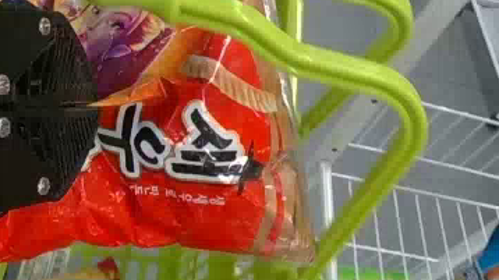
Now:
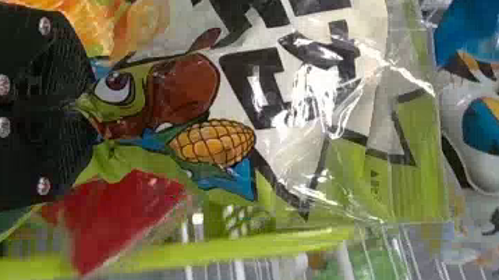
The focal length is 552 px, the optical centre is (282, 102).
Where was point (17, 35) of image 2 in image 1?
on the gripper
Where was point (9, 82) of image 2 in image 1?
on the gripper
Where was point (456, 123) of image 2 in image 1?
out of view
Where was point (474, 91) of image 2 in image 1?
out of view
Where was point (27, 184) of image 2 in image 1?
on the gripper
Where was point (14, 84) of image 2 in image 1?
on the gripper
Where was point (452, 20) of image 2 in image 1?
out of view
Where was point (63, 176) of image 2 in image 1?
on the gripper
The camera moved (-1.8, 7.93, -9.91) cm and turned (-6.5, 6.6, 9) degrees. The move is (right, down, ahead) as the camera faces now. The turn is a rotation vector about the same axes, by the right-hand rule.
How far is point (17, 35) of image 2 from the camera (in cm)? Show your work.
Same point in image 1: it moves with the camera, so can't triangulate
Depth: about 13.5 cm
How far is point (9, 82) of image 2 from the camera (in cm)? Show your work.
Same point in image 1: it moves with the camera, so can't triangulate
Depth: about 13.2 cm
